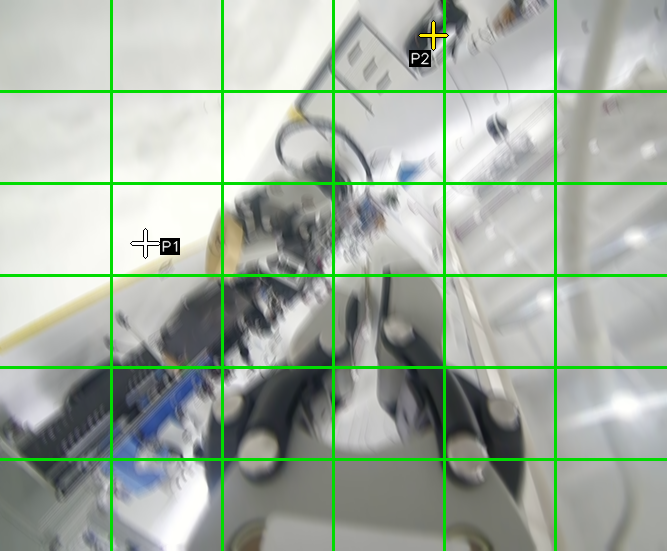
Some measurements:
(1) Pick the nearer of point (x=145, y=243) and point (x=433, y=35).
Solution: point (x=145, y=243)
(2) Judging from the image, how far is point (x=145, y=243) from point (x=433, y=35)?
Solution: 371.4 cm
